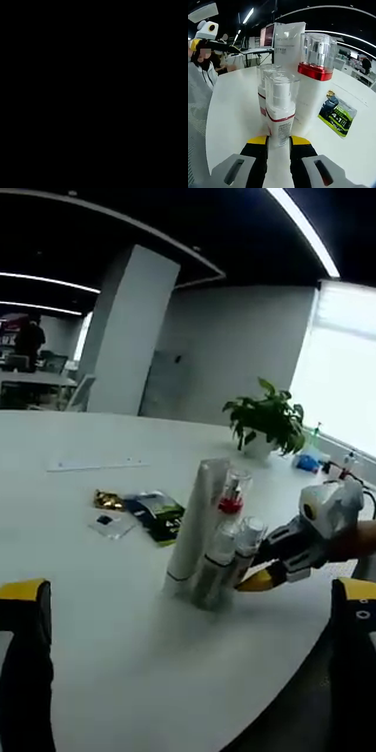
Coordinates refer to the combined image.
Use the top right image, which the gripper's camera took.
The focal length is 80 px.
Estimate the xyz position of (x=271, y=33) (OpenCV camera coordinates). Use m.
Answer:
(-0.079, -0.520, 0.570)

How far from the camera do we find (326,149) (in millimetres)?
116

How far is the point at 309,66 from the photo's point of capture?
0.081 meters

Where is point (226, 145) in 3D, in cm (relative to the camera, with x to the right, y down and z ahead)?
(-10.5, 9.7, 10.9)

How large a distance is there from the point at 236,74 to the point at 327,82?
0.493 m

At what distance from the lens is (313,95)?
88mm

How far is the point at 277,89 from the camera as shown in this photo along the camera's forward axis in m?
0.063

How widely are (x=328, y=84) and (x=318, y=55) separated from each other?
0.035 metres

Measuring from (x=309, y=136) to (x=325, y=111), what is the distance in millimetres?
97

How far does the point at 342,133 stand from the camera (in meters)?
0.143

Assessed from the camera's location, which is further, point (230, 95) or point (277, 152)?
point (230, 95)

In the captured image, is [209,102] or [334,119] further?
[209,102]

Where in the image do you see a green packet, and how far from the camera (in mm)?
(337, 113), 197 mm

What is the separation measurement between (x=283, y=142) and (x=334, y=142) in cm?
11.7

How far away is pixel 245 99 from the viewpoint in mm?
238

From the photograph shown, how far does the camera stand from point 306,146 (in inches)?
2.98

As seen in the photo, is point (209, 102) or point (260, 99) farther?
point (209, 102)

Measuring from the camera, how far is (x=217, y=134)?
123mm

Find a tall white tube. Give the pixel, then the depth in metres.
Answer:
[289,43], 0.100 metres

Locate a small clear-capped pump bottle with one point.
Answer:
(280,101)
